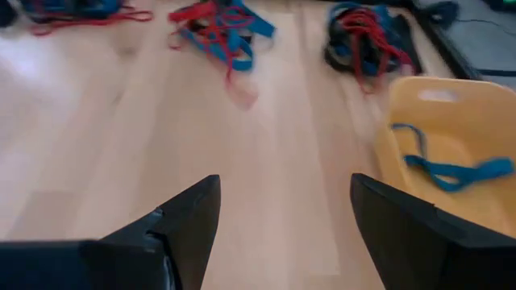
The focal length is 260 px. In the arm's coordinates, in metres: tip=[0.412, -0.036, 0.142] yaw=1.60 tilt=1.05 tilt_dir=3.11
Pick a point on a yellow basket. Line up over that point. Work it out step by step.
Yellow basket: at (461, 111)
Where the gripper would land: (253, 273)
Gap right in the picture ≈ 0.227 m
Gap up in the picture ≈ 0.157 m
Picture right, in the arm's axes = (cos(yaw), sin(yaw)) = (cos(1.60), sin(1.60)) = (-0.029, 1.000)
Picture up, in the arm's axes = (-sin(yaw), cos(yaw)) = (-1.000, -0.029)
Move = gap right × picture right + gap up × picture up = 0.227 × (-0.029, 1.000) + 0.157 × (-1.000, -0.029) = (-0.164, 0.222) m
Target = tip + move = (0.412, -0.036) + (-0.164, 0.222) = (0.248, 0.186) m
Length of the move = √((-0.164)² + 0.222²) = 0.276 m
Lined up before moving (within 0.02 m)? 0.276 ≥ 0.02, so no
